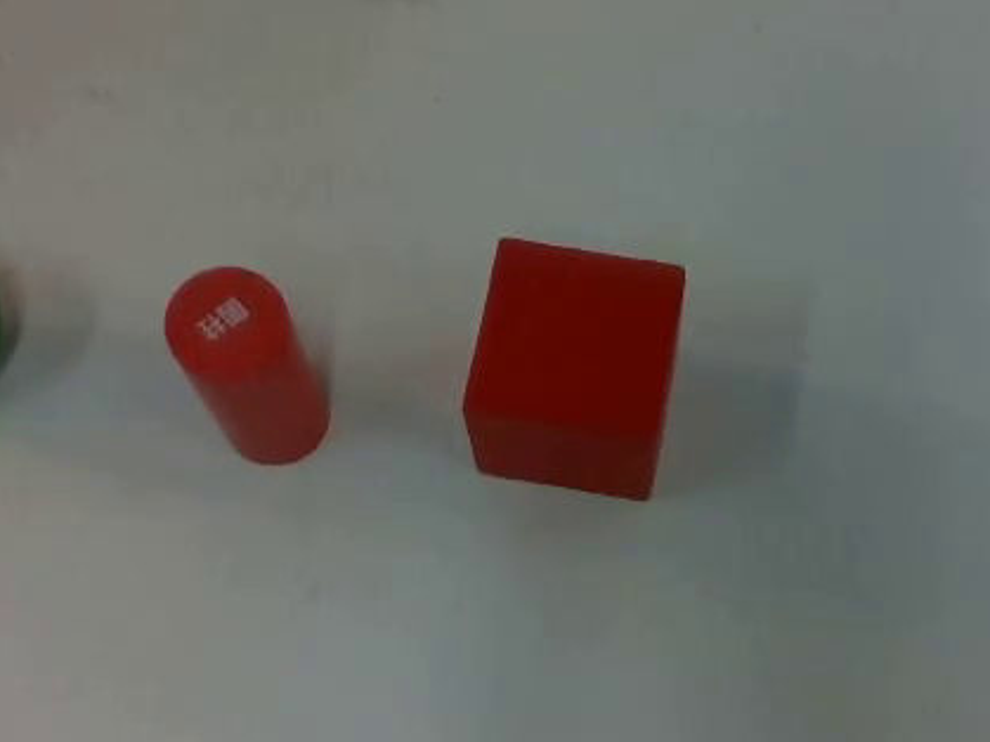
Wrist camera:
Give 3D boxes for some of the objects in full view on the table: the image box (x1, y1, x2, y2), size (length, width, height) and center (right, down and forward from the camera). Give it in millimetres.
1. red cylinder: [165, 267, 331, 463]; [29, 27, 61]; [-60, 4, 378] mm
2. red cube: [463, 239, 685, 501]; [48, 48, 52]; [22, 5, 376] mm

